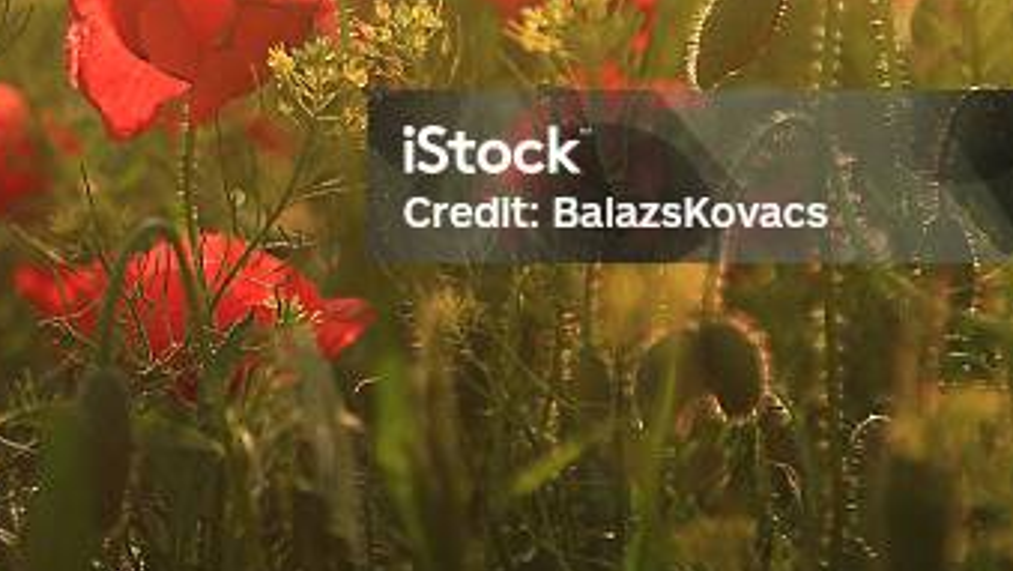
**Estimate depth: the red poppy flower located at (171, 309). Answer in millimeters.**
631 millimeters

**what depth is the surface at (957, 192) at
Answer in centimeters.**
61.4 centimeters

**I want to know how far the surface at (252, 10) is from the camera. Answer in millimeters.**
606 millimeters

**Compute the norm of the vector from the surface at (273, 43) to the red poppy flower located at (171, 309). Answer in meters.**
0.052 meters

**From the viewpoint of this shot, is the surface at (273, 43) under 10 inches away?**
no

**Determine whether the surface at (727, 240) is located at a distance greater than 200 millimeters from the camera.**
yes

